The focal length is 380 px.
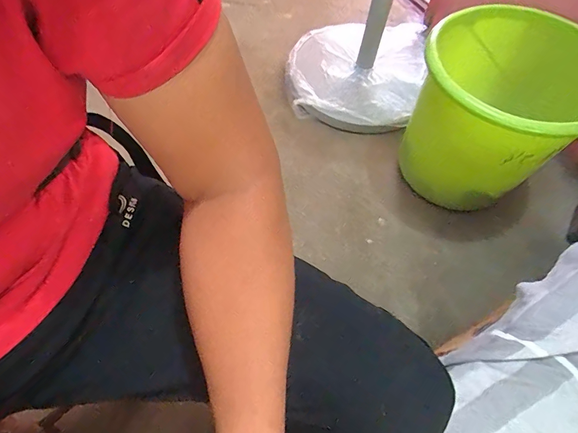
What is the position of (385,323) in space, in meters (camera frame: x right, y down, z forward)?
(0.083, 0.093, 0.331)

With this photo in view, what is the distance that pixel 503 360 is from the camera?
0.405 m

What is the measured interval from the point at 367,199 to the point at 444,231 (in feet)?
0.623

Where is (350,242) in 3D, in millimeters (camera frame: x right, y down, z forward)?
(139, 61, 876)

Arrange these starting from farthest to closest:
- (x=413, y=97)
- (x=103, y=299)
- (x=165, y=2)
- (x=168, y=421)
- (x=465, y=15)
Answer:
(x=413, y=97) → (x=465, y=15) → (x=168, y=421) → (x=103, y=299) → (x=165, y=2)

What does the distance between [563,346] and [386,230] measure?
490 mm

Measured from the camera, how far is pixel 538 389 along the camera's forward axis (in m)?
0.391

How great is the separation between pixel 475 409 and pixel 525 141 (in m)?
0.504

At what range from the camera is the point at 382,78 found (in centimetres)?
103.4

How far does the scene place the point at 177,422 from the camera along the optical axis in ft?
2.258

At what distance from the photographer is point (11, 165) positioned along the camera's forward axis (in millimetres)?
200

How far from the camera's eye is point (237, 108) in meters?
0.244

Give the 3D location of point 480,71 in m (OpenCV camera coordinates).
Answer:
(0.437, -0.332, 0.893)

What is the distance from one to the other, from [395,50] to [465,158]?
0.447 m

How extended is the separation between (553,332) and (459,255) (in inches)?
18.54

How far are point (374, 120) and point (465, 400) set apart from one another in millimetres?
746

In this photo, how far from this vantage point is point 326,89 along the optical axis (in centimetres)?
100.7

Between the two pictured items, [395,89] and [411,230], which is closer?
[411,230]

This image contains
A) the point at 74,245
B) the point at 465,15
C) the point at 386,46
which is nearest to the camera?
the point at 74,245

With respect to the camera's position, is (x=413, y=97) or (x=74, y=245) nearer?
(x=74, y=245)

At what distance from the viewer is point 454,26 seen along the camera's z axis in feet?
2.851

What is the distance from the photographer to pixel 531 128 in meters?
0.657

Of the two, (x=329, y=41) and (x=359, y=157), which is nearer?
(x=359, y=157)
